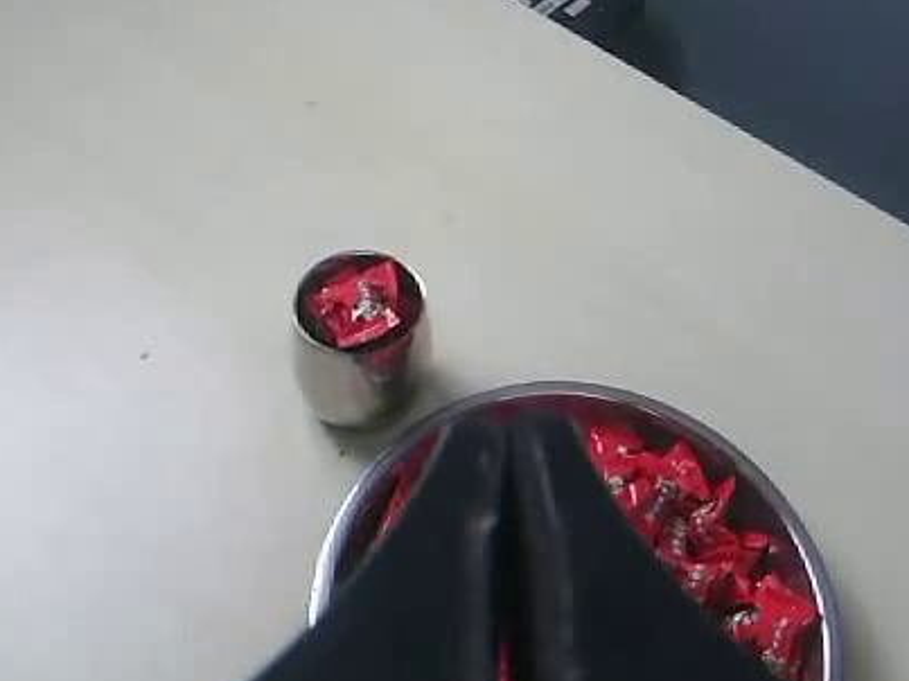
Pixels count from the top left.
the small steel cup located at (355, 386) how wide
67 mm
What depth would a depth sensor at the camera report for the small steel cup located at (355, 386)?
543 mm.
